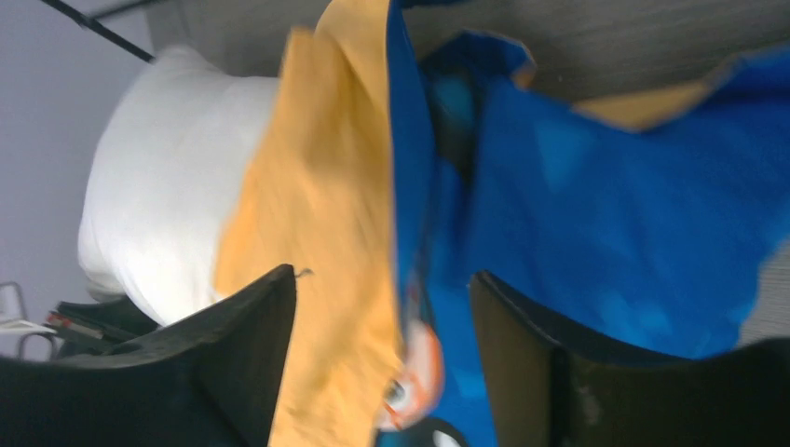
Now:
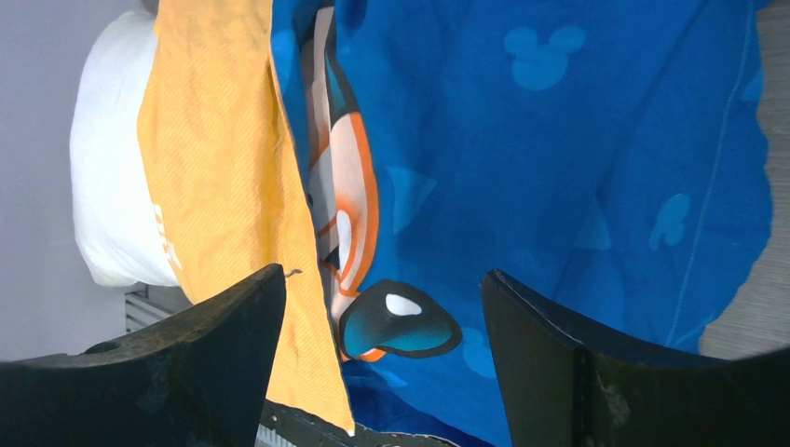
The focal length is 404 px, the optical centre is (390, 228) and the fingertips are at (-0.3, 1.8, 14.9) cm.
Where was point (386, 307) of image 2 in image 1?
[431, 439]
